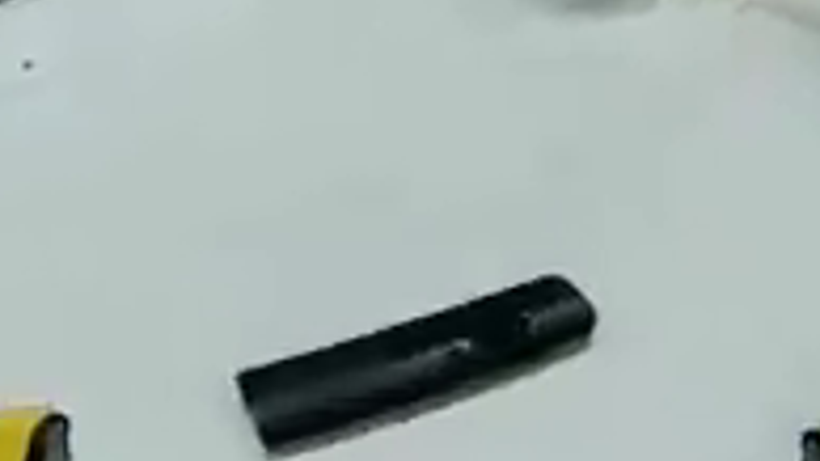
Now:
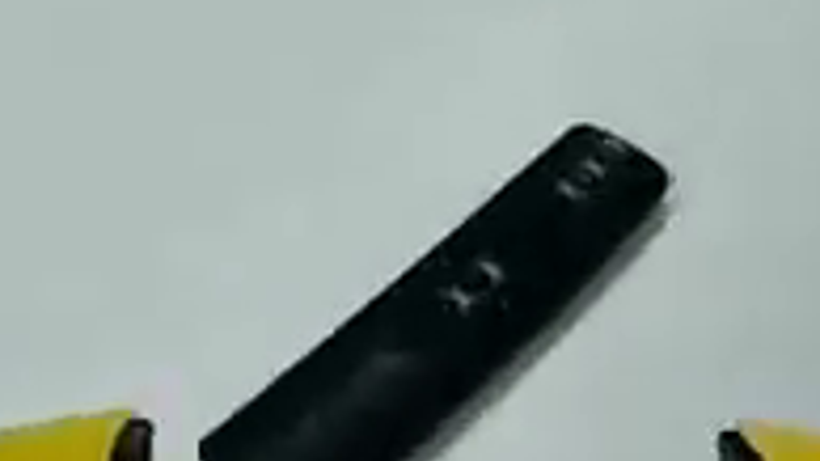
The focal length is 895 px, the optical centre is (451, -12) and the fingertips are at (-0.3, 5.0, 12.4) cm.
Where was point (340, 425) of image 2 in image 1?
[329, 390]
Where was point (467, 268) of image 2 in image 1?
[442, 334]
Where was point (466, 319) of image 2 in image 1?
[435, 361]
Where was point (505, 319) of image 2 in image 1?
[454, 366]
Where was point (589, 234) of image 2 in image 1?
[530, 338]
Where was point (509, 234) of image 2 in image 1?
[475, 323]
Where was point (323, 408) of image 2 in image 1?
[326, 379]
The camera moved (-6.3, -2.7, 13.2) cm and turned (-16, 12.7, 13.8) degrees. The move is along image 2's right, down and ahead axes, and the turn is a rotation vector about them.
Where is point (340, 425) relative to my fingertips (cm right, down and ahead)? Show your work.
Same point in image 1: (329, 390)
Lens distortion: significant, but it mostly cancels in the depth
Without the rotation = (329, 390) rotated by (16, -12.7, -13.8) degrees = (206, 168)
Shift in y = 168 - 425 = -257 px
Pixels from centre = 168 - (-12) = 180 px
Depth = (focal length * move down - pixels from centre * move ahead) / shift = (895 * (-2.7) - 180 * 13.2) / (-257) = (-2416.5 - 2376) / (-257) = -4792.5 / (-257) = 18.6 cm
Right of the camera: about -2.5 cm
Down from the camera: about 9.9 cm
From the fingertips = (right, down, depth) - fingertips = (-2.5, 9.9, 18.6) - (-0.3, 5.0, 12.4) = (-2.2, 4.9, 6.2) cm
Between the fingers? no
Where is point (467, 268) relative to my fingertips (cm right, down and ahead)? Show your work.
Same point in image 1: (442, 334)
Lens distortion: too large to triangulate
Depth: about 22.7 cm
Right of the camera: about 0.4 cm
Down from the camera: about 7.3 cm
From the fingertips = (right, down, depth) - fingertips = (0.4, 7.3, 22.7) - (-0.3, 5.0, 12.4) = (0.7, 2.3, 10.3) cm
Between the fingers? no
